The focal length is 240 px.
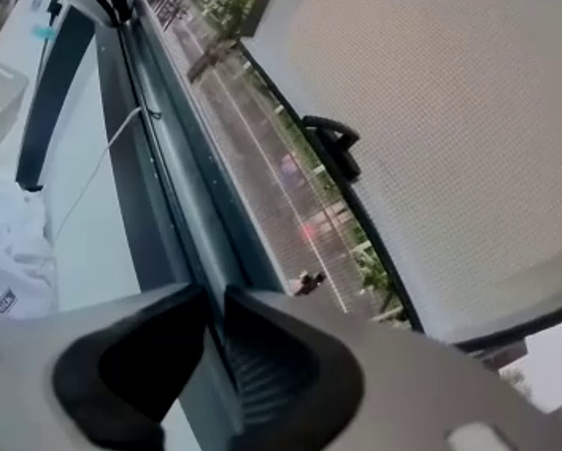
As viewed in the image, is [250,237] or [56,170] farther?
[56,170]

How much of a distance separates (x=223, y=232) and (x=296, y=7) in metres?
0.544

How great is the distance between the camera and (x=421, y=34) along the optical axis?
0.288 metres

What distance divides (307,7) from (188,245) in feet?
1.756

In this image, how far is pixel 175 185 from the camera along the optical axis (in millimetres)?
126

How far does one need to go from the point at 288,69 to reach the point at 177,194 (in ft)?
1.549

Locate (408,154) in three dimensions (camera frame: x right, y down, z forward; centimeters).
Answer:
(21.0, -10.3, 37.3)

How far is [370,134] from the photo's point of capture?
15.95 inches

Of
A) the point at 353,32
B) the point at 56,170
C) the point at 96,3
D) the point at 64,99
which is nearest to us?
the point at 96,3

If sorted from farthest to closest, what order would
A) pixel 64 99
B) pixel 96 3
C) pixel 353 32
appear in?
pixel 64 99 > pixel 353 32 > pixel 96 3

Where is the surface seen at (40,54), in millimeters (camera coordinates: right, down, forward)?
(-1456, -1008, 743)

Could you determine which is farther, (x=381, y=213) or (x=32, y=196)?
(x=32, y=196)

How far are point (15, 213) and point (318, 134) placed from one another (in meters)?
0.895

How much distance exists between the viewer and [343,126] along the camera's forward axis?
0.391m

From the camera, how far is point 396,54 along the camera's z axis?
0.327 m

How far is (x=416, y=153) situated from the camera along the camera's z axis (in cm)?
36.4

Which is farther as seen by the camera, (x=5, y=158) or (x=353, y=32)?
(x=5, y=158)

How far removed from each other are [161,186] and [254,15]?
1.912 ft

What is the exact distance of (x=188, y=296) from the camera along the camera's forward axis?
0.329ft

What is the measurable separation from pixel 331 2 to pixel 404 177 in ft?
1.157

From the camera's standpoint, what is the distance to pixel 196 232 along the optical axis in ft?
0.414

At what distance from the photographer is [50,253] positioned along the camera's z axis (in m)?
0.535

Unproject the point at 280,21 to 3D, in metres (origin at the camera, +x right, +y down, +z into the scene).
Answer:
(0.025, -0.456, 0.431)
